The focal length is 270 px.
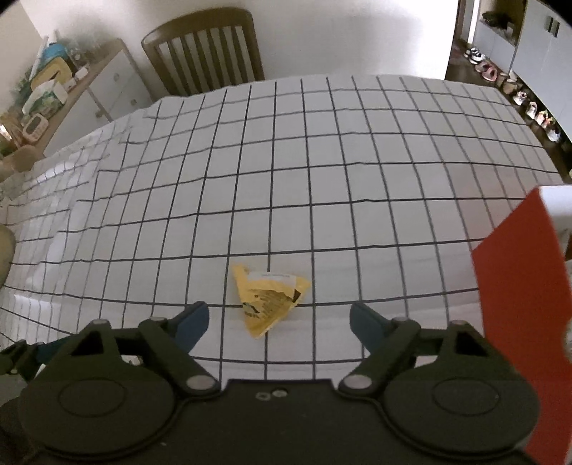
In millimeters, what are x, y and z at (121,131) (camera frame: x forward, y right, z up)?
(366, -273, 191)

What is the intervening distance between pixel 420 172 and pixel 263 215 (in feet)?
0.56

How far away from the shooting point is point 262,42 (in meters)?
0.77

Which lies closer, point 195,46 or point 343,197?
point 343,197

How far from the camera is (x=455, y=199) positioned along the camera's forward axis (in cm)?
22.6

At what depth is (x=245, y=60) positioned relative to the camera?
75.1 centimetres

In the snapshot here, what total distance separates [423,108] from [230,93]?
0.909 ft

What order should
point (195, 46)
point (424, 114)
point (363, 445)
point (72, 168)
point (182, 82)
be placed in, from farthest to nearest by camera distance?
1. point (182, 82)
2. point (195, 46)
3. point (72, 168)
4. point (424, 114)
5. point (363, 445)

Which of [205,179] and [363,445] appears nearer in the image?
[363,445]

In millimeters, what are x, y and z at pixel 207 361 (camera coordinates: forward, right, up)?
(203, -61, -99)

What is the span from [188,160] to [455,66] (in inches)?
95.65

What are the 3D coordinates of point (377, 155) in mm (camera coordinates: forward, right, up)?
(262, 104, 95)

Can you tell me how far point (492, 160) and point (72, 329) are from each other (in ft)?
1.78

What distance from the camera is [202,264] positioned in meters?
0.24

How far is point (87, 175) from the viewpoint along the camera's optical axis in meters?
0.34

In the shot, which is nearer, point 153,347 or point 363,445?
point 363,445

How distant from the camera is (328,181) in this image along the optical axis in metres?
0.26

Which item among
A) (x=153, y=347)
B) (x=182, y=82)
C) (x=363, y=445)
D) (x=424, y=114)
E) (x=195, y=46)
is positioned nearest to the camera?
(x=363, y=445)

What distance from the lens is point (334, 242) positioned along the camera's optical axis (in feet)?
0.75

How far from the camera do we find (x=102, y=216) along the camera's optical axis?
0.965 ft

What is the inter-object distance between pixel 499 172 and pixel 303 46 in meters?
0.88

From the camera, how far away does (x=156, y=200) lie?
28.5 cm

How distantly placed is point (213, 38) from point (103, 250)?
33.13 inches
